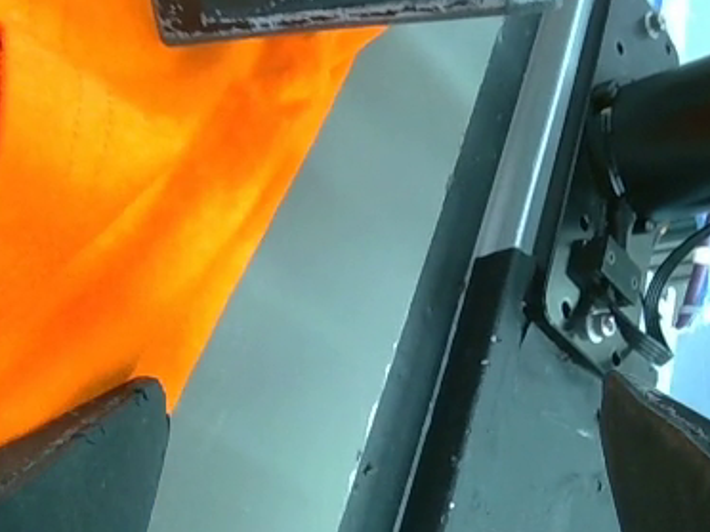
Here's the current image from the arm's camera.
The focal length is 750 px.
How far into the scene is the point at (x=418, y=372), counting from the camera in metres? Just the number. 0.256
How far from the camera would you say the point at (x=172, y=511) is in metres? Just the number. 0.169
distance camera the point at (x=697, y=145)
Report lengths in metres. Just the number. 0.281
